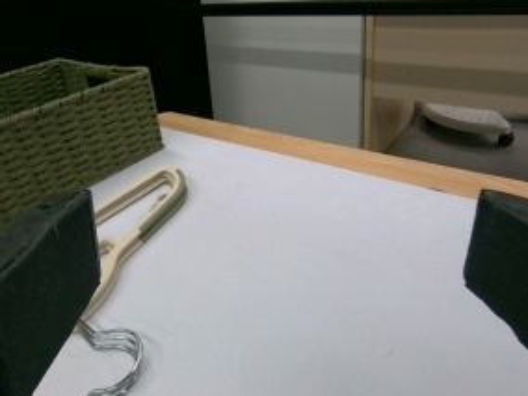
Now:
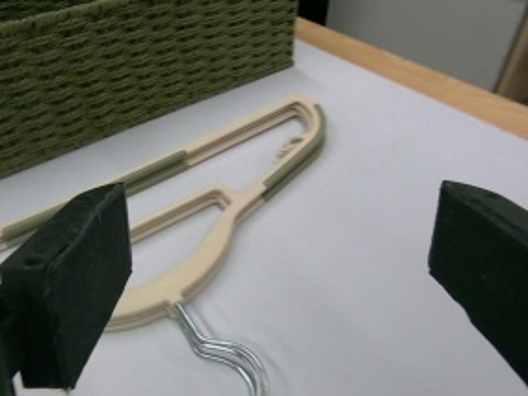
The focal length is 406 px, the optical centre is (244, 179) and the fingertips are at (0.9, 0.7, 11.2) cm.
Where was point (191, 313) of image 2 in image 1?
[89, 324]
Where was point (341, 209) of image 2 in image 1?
[198, 235]
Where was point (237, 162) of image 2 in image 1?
[120, 222]
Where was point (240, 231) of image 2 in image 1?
[125, 265]
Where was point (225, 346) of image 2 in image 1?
[117, 335]
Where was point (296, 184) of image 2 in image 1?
[166, 227]
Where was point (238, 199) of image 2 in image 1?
[120, 243]
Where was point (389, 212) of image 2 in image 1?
[233, 230]
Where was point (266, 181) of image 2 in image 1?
[141, 227]
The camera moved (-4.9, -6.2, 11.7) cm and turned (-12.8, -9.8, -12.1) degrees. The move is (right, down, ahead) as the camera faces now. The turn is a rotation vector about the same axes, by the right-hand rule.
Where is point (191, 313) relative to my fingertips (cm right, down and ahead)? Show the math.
Match in image 1: (89, 324)
Lens distortion: small
Without the rotation = (89, 324) rotated by (12.8, 9.8, 12.1) degrees = (154, 199)
Shift in y = 199 - 313 = -114 px
Pixels from centre = 199 - 179 = 20 px
Depth = (focal length * move down - pixels from centre * move ahead) / shift = (406 * (-6.2) - 20 * 11.7) / (-114) = (-2517.2 - 234) / (-114) = -2751.2 / (-114) = 24.1 cm
Right of the camera = (x - centre x) * depth / focal length = (191 - 244) * 24.1 / 406 = -3.1 cm
Down from the camera = (y - centre y) * depth / focal length = (313 - 179) * 24.1 / 406 = 8.0 cm
Offset = (right, down, depth) - fingertips = (-3.1, 8.0, 24.1) - (0.9, 0.7, 11.2) = (-4.0, 7.3, 12.9) cm
Between the fingers? no
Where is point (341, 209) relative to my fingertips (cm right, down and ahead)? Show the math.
Match in image 1: (198, 235)
Lens distortion: small
Without the rotation = (198, 235) rotated by (12.8, 9.8, 12.1) degrees = (266, 141)
Shift in x = 266 - 341 = -75 px
Pixels from centre = 266 - 244 = 22 px
Depth = (focal length * move right - pixels from centre * move ahead) / shift = (406 * (-4.9) - 22 * 11.7) / (-75) = (-1989.4 - 257.4) / (-75) = -2246.8 / (-75) = 30.0 cm
Right of the camera = (x - centre x) * depth / focal length = (341 - 244) * 30.0 / 406 = 7.2 cm
Down from the camera = (y - centre y) * depth / focal length = (209 - 179) * 30.0 / 406 = 2.2 cm
Offset = (right, down, depth) - fingertips = (7.2, 2.2, 30.0) - (0.9, 0.7, 11.2) = (6.3, 1.5, 18.8) cm
Between the fingers? no
